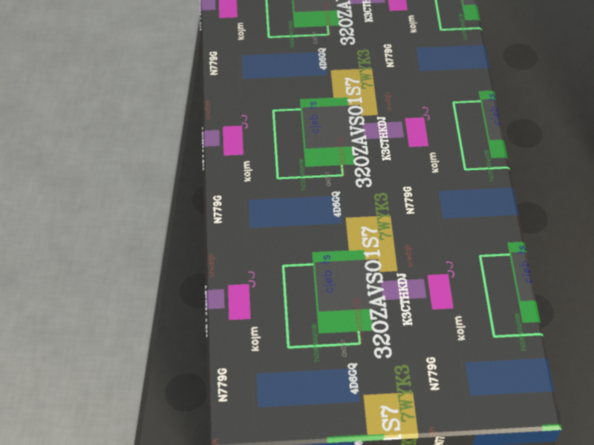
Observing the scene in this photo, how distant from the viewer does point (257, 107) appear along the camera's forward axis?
342 mm

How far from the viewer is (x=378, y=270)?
0.311 m

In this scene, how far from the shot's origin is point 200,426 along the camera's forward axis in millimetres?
329

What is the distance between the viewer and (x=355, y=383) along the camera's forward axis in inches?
11.52

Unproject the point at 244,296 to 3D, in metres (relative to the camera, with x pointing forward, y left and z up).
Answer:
(0.306, 0.014, -0.020)

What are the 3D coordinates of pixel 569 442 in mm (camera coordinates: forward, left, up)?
(327, -78, -63)

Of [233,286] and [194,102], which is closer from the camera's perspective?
[233,286]

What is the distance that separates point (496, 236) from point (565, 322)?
0.160ft

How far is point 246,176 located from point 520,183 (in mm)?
100

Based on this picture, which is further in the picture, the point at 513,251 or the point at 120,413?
the point at 120,413

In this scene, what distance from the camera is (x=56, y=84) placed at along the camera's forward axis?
4.634 feet

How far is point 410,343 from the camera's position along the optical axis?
299mm

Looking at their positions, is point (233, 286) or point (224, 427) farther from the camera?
point (233, 286)

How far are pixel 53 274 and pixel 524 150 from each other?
3.115 feet

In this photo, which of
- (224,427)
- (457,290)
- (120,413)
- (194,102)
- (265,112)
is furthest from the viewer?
(120,413)

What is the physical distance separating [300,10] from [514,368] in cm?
13.7

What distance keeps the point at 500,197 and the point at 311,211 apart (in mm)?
54

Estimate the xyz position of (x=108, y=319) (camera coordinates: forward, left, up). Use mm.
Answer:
(1234, 204, -104)

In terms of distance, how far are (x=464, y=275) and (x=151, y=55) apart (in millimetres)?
1173

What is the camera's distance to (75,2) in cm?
148.8

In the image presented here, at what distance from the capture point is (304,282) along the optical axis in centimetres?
30.9

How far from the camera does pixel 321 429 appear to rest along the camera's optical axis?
0.286 metres

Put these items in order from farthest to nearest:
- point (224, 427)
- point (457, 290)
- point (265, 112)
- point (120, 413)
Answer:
point (120, 413)
point (265, 112)
point (457, 290)
point (224, 427)
